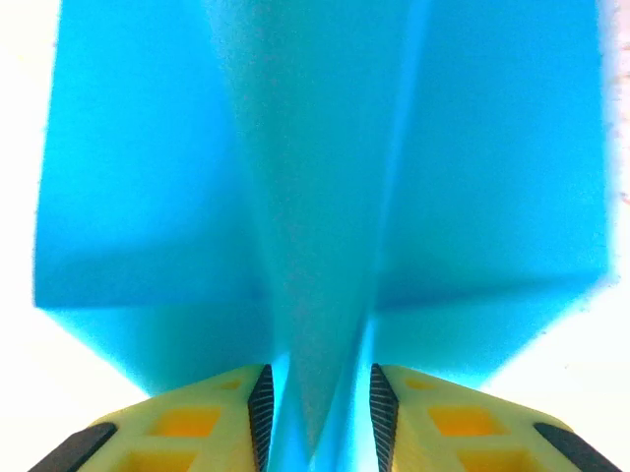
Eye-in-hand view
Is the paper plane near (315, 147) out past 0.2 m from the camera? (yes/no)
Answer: No.
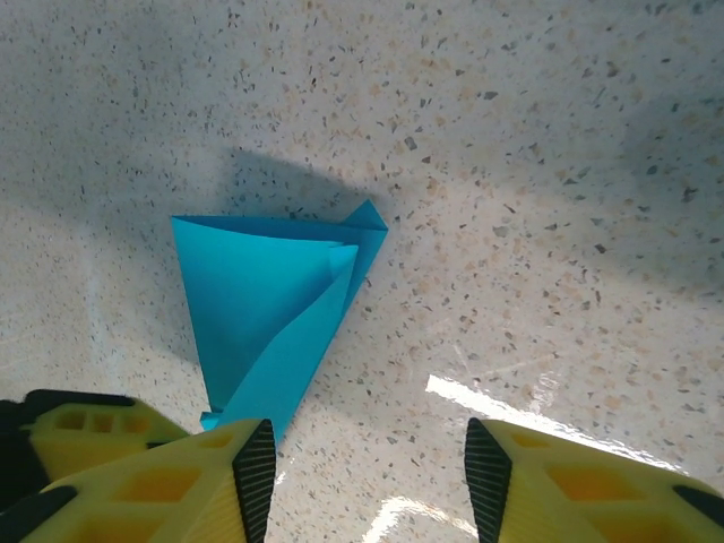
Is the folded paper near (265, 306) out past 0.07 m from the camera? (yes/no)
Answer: Yes.
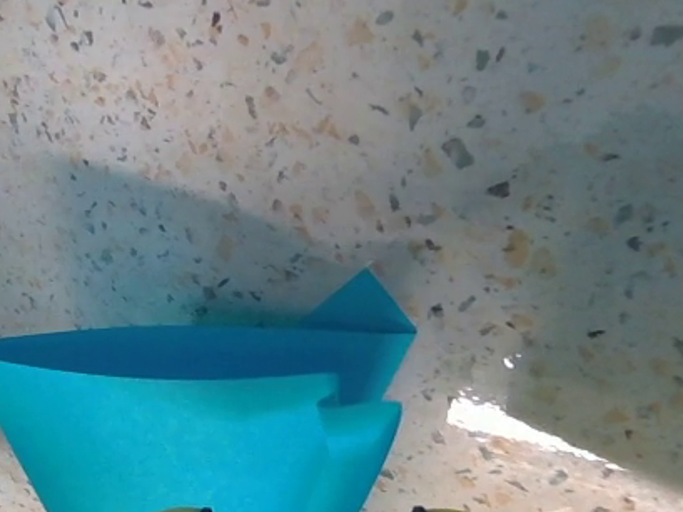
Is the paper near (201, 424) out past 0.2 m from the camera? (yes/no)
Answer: No.
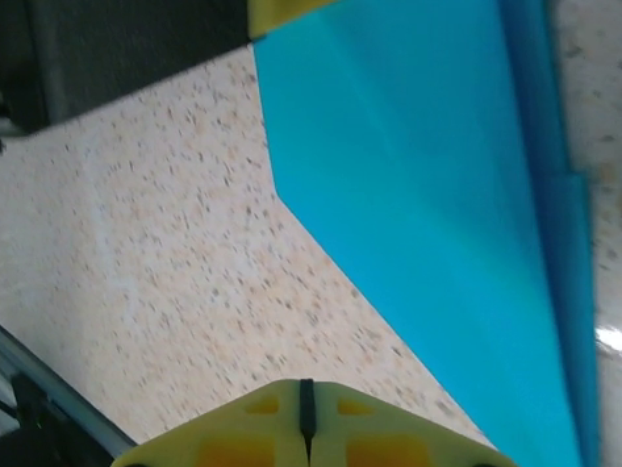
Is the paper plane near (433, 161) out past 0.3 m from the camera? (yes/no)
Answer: No.
